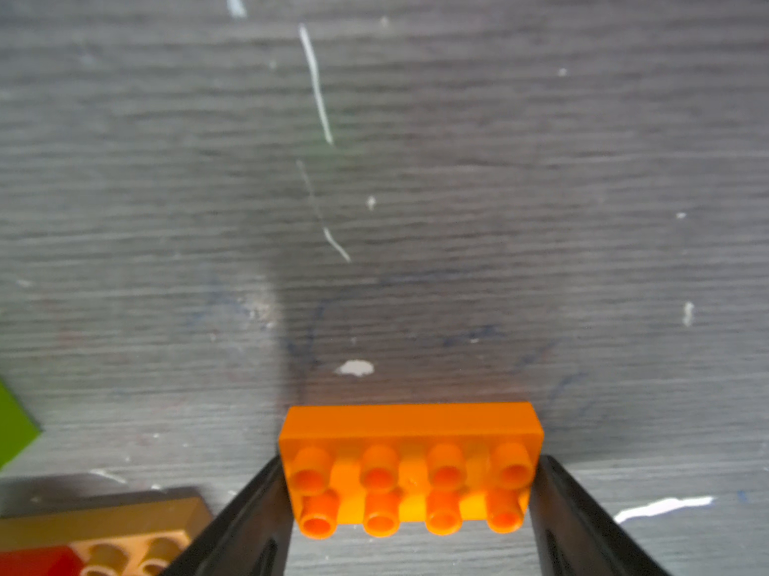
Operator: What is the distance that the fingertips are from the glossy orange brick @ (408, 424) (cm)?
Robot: approximately 2.4 centimeters
